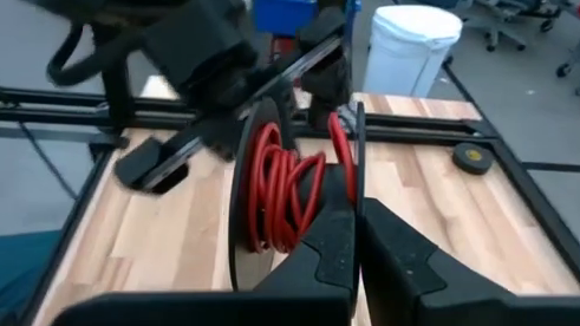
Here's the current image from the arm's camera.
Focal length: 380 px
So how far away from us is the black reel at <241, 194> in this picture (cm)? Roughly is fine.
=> Close to 12 centimetres.
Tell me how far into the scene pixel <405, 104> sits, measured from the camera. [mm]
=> I'd say 877 millimetres.
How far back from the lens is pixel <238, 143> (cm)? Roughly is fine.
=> Maybe 25 centimetres.
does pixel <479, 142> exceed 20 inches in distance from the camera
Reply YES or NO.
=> YES
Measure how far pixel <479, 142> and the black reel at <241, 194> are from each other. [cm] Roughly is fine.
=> Close to 77 centimetres.
